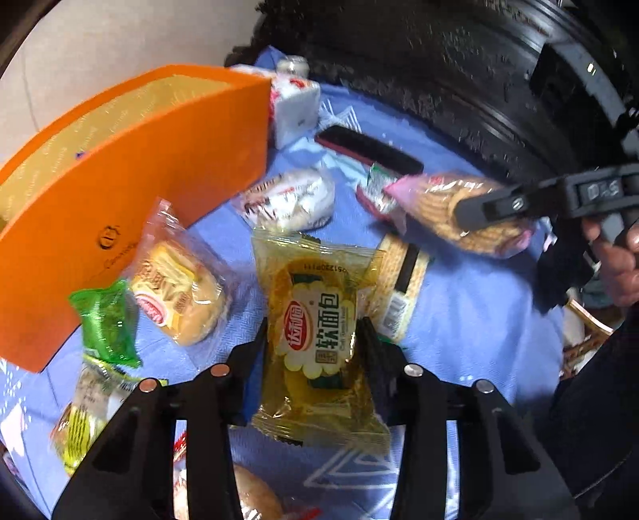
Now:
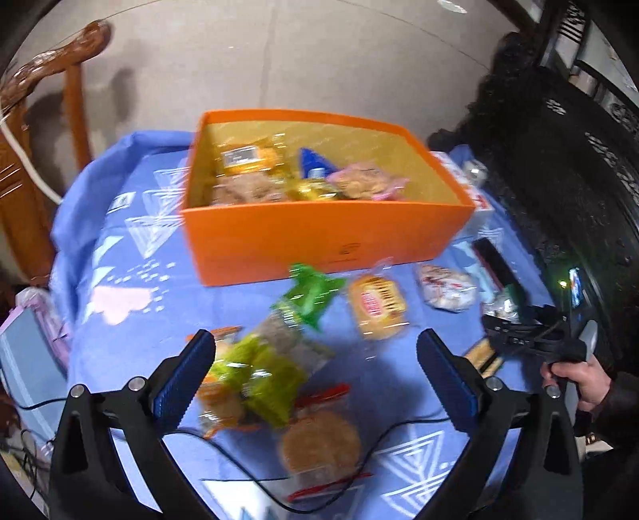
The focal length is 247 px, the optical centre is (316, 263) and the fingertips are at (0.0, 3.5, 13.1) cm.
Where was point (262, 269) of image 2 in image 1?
[58, 321]
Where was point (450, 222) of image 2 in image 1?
[240, 119]
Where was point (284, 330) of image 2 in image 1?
[92, 388]
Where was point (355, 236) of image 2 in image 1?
[102, 215]
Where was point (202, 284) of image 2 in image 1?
[36, 371]
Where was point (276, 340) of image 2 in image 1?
[90, 405]
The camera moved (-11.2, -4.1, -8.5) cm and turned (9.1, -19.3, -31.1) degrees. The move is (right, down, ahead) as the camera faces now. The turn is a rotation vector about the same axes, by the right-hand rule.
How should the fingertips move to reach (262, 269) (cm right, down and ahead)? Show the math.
Same point in image 1: (58, 321)
Lens distortion: too large to triangulate
Depth by eye ~ 25.3 cm
Right of the camera = (x - centre x) * depth / focal length = (262 - 316) * 25.3 / 247 = -5.5 cm
Down from the camera = (y - centre y) * depth / focal length = (269 - 263) * 25.3 / 247 = 0.6 cm
From the fingertips = (right, down, depth) - fingertips = (-5.5, 0.6, 25.3) - (0.0, 3.5, 13.1) = (-5.5, -2.9, 12.2) cm
Would the fingertips close on that exact spot? no
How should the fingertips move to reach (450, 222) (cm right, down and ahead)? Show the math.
Same point in image 1: (240, 119)
Lens distortion: too large to triangulate
Depth by eye ~ 27.3 cm
Right of the camera ~ 16.8 cm
Down from the camera ~ -5.2 cm
From the fingertips = (right, down, depth) - fingertips = (16.8, -5.2, 27.3) - (0.0, 3.5, 13.1) = (16.8, -8.7, 14.2) cm
Would the fingertips close on that exact spot? no
